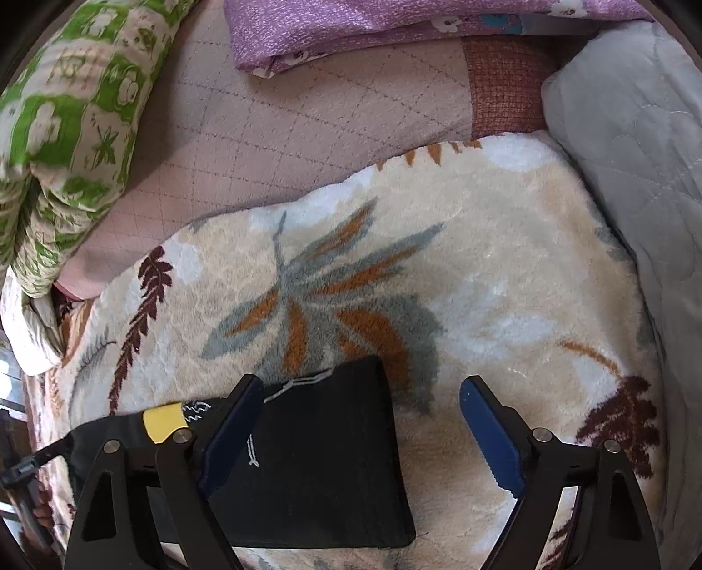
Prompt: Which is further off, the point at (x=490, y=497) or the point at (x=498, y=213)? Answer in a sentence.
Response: Of the point at (x=490, y=497) and the point at (x=498, y=213), the more distant from the viewpoint is the point at (x=498, y=213).

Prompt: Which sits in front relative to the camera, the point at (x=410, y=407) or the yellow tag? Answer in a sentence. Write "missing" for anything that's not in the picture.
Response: Between the point at (x=410, y=407) and the yellow tag, the lens is nearest to the point at (x=410, y=407).

